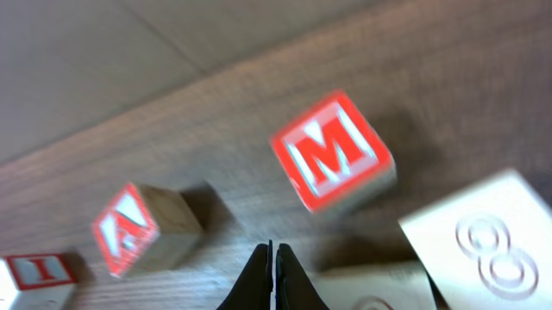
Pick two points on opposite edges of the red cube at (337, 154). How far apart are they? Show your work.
Physical span ~ 3.0 cm
Endpoints: (293, 184), (374, 130)
Span in pixels = sqrt((374 - 293)**2 + (184 - 130)**2) = 97 px
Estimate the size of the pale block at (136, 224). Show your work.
Physical span ~ 4.2 cm
Endpoints: (113, 200), (174, 265)
Span in pixels = sqrt((174 - 113)**2 + (265 - 200)**2) = 89 px
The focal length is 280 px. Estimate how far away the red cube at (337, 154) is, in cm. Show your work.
Distance = focal length * physical span / span in pixels = 280 * 3.0 / 97 = 8.7 cm
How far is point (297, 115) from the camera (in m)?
0.13
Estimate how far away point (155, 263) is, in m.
0.12
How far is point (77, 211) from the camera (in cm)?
18.4
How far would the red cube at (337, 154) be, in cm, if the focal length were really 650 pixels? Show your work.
Distance = focal length * physical span / span in pixels = 650 * 3.0 / 97 = 20.1 cm
